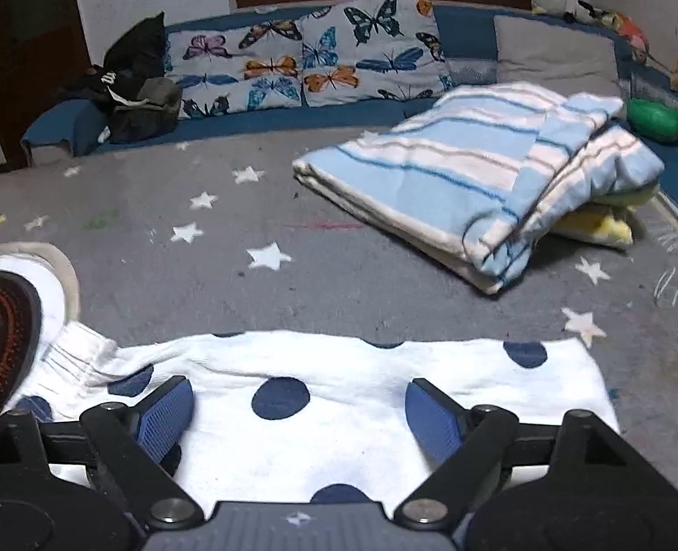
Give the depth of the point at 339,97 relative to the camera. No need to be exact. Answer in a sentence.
I'd say 1.53 m.
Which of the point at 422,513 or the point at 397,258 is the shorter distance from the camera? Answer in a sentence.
The point at 422,513 is nearer the lens.
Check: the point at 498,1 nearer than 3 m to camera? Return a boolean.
true
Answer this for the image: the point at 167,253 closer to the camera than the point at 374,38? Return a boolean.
true
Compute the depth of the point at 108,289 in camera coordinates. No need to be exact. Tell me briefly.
0.25 m from the camera.
